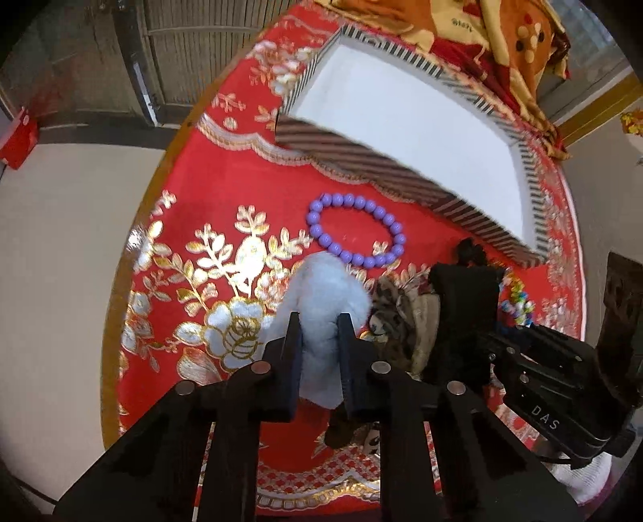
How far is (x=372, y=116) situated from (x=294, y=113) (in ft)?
0.27

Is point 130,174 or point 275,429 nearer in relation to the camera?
point 275,429

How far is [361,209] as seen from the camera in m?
0.19

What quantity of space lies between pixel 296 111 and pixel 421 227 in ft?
0.50

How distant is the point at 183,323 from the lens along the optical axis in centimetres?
14.2

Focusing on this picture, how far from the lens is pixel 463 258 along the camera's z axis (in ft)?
0.62

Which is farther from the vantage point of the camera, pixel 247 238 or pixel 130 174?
pixel 130 174

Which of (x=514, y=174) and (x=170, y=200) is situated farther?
(x=514, y=174)

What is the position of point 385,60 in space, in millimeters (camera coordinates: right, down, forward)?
(92, -280, 248)

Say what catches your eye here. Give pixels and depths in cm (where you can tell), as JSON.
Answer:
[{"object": "fluffy pale-blue scrunchie", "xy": [321, 289], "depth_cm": 12.5}, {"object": "glossy purple bead bracelet", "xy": [355, 229]}, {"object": "empty striped cardboard box", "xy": [361, 164], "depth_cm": 18.0}]

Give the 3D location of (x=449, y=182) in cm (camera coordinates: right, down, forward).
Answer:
(13.7, -8.4, 22.4)

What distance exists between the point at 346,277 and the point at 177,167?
141 millimetres

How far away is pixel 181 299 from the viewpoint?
0.14 m

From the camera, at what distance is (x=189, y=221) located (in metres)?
0.15

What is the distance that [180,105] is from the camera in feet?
2.87

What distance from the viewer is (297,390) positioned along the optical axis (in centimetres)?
7.7

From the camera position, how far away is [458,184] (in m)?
0.23

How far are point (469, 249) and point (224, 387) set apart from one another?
0.691 feet
